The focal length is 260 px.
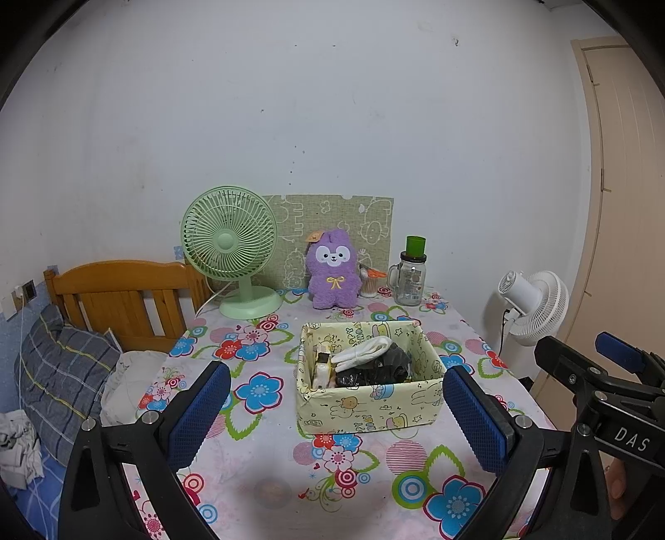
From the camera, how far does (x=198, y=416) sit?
7.6cm

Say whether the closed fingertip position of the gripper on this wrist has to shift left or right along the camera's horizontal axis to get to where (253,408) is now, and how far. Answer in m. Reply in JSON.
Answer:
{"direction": "left", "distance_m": 0.127}

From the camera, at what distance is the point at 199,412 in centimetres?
7.7

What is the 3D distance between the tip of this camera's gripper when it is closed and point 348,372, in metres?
0.24

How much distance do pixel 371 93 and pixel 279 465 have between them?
0.87 metres

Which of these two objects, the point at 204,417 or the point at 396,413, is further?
the point at 396,413

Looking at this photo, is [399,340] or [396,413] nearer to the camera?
[396,413]

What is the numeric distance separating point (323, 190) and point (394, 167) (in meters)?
0.22

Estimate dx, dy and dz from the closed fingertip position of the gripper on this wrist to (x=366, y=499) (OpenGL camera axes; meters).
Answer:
(0.038, -0.212, -0.095)

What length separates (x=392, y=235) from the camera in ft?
2.48

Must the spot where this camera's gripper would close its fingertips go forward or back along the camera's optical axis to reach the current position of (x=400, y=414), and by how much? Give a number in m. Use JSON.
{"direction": "forward", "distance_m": 0.172}

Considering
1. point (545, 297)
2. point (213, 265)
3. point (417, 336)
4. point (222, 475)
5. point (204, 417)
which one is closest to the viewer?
point (204, 417)

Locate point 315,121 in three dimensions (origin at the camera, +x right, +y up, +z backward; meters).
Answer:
(-0.055, 0.469, -0.597)

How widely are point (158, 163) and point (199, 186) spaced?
177 mm

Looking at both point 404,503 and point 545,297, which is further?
point 545,297

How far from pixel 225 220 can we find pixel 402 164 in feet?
1.69

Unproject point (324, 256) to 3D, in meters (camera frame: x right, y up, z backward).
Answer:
(-0.027, 0.087, -0.668)

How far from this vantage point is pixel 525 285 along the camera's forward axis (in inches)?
26.80

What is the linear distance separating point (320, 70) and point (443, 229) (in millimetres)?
626

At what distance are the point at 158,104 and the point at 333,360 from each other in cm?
88.5

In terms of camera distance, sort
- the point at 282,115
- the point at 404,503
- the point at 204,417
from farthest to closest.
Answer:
1. the point at 282,115
2. the point at 404,503
3. the point at 204,417

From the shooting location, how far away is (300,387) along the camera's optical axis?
0.921ft

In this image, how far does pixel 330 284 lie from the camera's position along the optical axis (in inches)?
25.57

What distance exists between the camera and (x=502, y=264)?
830 millimetres

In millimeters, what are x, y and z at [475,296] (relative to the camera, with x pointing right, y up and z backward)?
(536, -25, -871)

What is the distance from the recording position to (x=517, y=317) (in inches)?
29.07

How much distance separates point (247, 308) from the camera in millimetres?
620
